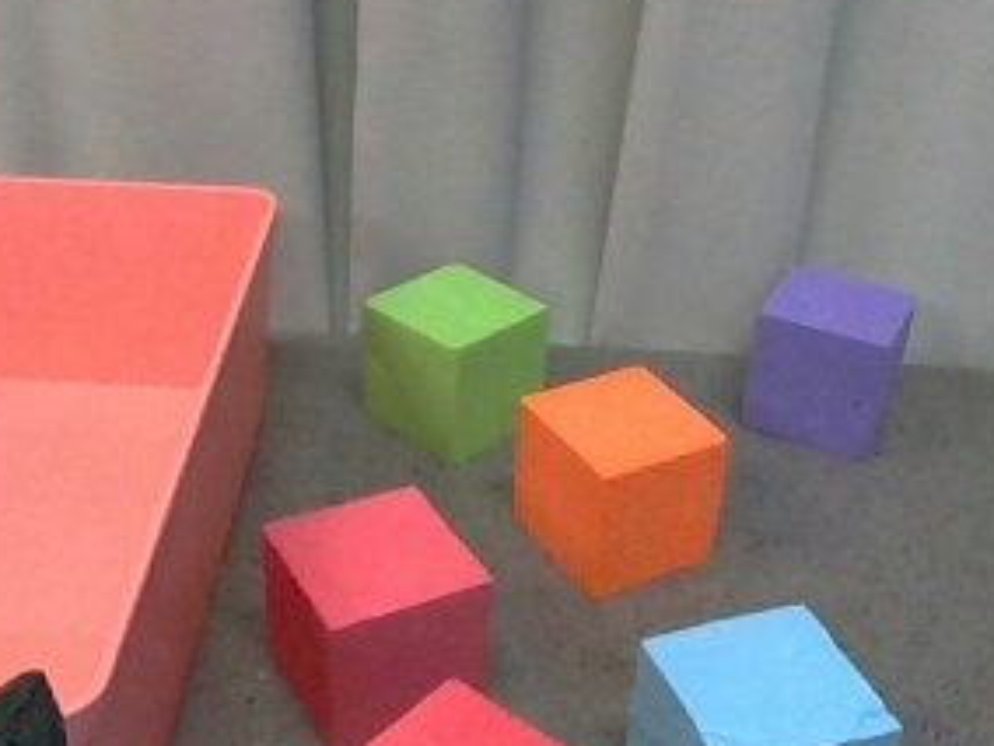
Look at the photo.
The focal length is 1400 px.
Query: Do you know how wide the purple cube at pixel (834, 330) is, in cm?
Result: Around 7 centimetres
